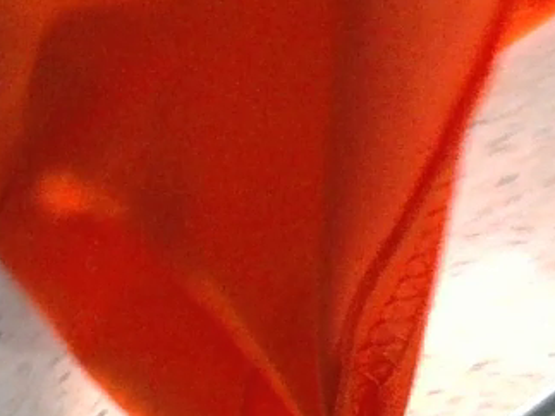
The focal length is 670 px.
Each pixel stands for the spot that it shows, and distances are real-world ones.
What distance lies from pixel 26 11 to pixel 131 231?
0.267 ft

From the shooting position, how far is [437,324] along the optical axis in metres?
0.288

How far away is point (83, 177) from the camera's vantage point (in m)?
0.243

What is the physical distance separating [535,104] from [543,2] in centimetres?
4.3

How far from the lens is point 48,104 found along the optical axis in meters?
0.246

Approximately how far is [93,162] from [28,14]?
2.09 inches

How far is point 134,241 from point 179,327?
0.035 metres

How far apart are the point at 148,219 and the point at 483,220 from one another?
14.6 cm

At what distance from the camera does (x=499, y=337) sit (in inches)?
11.62

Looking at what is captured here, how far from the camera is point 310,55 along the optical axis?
0.742 feet

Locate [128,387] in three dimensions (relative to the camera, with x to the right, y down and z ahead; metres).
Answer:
(-0.053, 0.063, 0.236)

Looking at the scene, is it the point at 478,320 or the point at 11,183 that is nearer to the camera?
the point at 11,183

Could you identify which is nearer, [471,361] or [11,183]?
[11,183]

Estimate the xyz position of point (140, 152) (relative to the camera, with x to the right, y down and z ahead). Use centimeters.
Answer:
(-4.7, -1.9, 24.3)

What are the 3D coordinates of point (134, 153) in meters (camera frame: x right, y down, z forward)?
(-0.049, -0.018, 0.243)

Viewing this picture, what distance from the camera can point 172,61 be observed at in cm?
24.4

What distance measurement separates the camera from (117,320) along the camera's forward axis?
0.237 meters

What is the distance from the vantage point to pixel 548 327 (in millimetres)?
301

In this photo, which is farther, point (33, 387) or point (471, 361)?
point (471, 361)

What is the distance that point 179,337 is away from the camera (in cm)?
22.8
